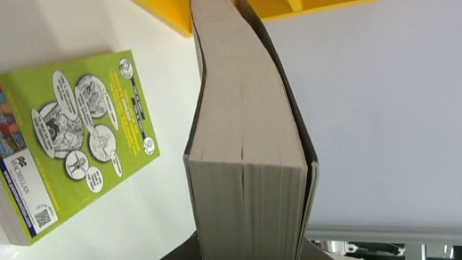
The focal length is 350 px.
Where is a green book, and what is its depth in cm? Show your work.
Pixel: (52, 134)
Edge pixels: (37, 68), (77, 212)
Apparent size = sqrt((77 - 37)^2 + (212 - 68)^2) = 149 px
Real size: about 12.9 cm
Distance from the camera = focal length * real size / apparent size = 350 * 12.9 / 149 = 30.3 cm
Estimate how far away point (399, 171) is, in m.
0.812
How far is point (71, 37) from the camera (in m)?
0.345
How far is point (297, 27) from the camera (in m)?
0.672
